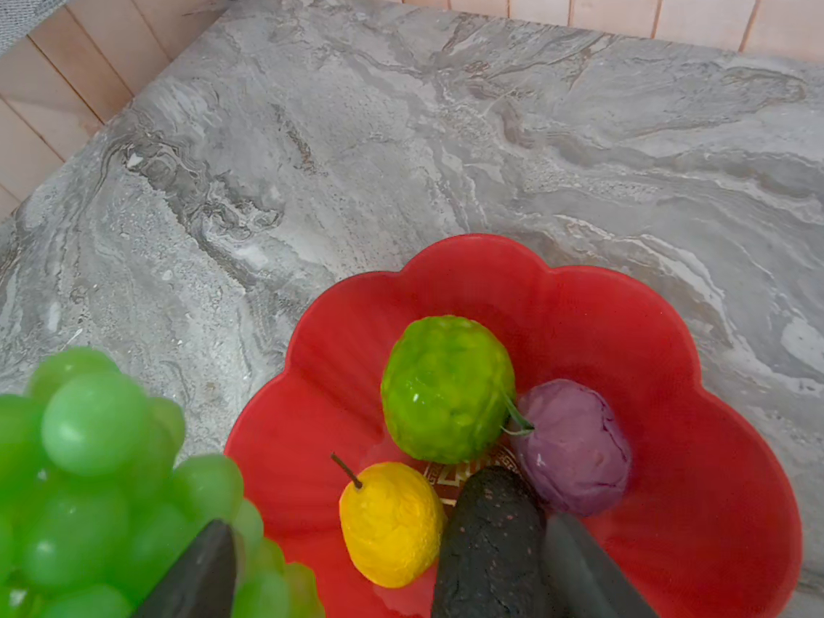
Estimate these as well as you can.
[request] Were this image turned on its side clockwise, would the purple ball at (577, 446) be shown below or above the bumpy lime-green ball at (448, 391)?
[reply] below
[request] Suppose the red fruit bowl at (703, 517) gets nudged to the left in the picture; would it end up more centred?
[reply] yes
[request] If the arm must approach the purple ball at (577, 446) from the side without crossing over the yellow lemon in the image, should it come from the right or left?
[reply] right
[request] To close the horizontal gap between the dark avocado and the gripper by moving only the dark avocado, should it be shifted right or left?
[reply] left
